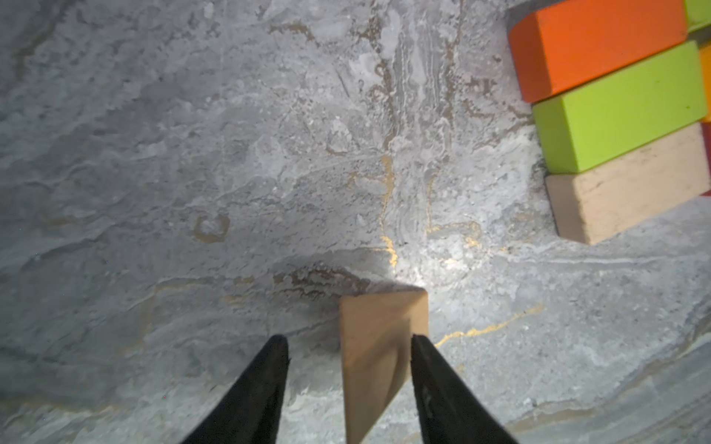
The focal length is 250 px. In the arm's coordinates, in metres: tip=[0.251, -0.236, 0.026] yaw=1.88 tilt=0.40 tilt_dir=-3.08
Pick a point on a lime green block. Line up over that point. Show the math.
Lime green block: at (601, 107)
Going straight down, the gripper lands at: (350, 350)
Gap right in the picture ≈ 0.101 m
Gap up in the picture ≈ 0.087 m
Picture right, in the arm's axes = (cos(yaw), sin(yaw)) = (cos(1.88), sin(1.88)) = (-0.304, 0.953)
Picture up, in the arm's axes = (-sin(yaw), cos(yaw)) = (-0.953, -0.304)
Move = gap right × picture right + gap up × picture up = 0.101 × (-0.304, 0.953) + 0.087 × (-0.953, -0.304) = (-0.114, 0.070) m
Target = tip + move = (0.251, -0.236) + (-0.114, 0.070) = (0.137, -0.166) m
Distance to move = √((-0.114)² + 0.070²) = 0.134 m
Lined up to begin with (within 0.02 m)? 0.134 ≥ 0.02, so no
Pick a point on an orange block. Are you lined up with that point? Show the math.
Orange block: at (578, 39)
Going straight down, the gripper lands at: (350, 350)
Gap right in the picture ≈ 0.090 m
Gap up in the picture ≈ 0.111 m
Picture right, in the arm's axes = (cos(yaw), sin(yaw)) = (cos(1.88), sin(1.88)) = (-0.304, 0.953)
Picture up, in the arm's axes = (-sin(yaw), cos(yaw)) = (-0.953, -0.304)
Move = gap right × picture right + gap up × picture up = 0.090 × (-0.304, 0.953) + 0.111 × (-0.953, -0.304) = (-0.133, 0.052) m
Target = tip + move = (0.251, -0.236) + (-0.133, 0.052) = (0.118, -0.184) m
Distance to move = √((-0.133)² + 0.052²) = 0.143 m
Lined up (within 0.02 m)? 0.143 ≥ 0.02, so no
